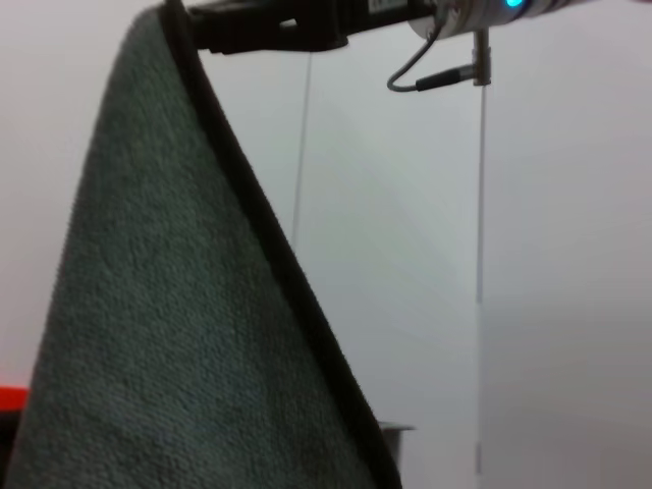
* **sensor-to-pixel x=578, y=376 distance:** 83.5 cm.
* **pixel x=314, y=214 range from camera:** 68.3 cm.
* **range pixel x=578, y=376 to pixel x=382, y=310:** 29.5 cm.
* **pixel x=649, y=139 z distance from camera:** 85.5 cm.
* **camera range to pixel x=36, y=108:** 47.7 cm.
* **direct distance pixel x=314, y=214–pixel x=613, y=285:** 43.6 cm.
